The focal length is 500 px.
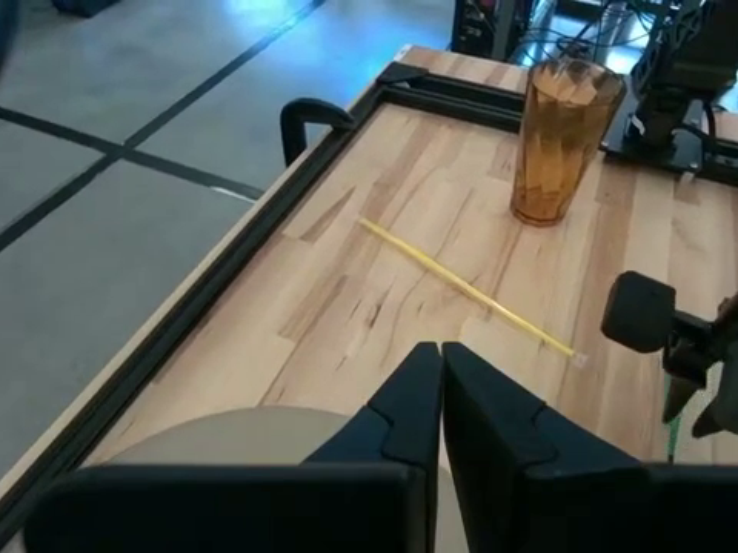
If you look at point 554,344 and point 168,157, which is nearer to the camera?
point 554,344

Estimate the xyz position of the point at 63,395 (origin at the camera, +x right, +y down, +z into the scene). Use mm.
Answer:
(-813, 318, 1362)

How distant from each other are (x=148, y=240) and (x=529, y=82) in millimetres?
1572

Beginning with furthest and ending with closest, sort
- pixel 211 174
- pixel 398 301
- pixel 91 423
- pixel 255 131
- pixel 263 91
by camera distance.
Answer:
pixel 263 91
pixel 255 131
pixel 211 174
pixel 398 301
pixel 91 423

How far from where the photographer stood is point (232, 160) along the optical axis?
202.7cm

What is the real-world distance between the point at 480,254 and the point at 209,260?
0.899 ft

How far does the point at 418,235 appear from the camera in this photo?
53.9cm

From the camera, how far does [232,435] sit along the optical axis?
392 millimetres

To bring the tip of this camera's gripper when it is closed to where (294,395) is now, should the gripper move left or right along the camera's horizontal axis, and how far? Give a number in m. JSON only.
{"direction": "left", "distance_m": 0.078}

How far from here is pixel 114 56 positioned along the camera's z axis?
261.3cm

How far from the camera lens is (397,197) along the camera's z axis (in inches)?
22.86

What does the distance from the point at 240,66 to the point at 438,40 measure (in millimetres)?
1073

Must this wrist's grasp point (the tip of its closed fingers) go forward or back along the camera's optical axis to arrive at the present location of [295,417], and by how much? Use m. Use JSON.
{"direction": "forward", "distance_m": 0.293}

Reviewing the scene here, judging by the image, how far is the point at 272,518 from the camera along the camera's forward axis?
0.118ft

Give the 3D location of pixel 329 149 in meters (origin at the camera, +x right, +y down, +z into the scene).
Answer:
(-0.048, -0.158, 0.627)

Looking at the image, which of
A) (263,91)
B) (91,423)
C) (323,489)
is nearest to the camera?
(323,489)

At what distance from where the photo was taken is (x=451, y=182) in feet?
1.965

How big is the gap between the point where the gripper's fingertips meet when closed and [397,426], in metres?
0.043

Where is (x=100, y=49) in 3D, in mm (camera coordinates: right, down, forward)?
(-1387, -1175, 2649)

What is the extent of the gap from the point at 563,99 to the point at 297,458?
1.247 feet

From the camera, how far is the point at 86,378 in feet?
4.581

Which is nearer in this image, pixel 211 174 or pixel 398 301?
pixel 398 301

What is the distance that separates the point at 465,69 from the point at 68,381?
51.22 inches

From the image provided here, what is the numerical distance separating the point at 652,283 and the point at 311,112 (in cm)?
45.7

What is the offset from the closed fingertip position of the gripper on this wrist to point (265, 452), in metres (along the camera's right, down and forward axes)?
(-0.095, 0.114, 0.274)

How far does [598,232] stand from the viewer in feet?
1.764

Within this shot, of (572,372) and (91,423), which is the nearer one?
(91,423)
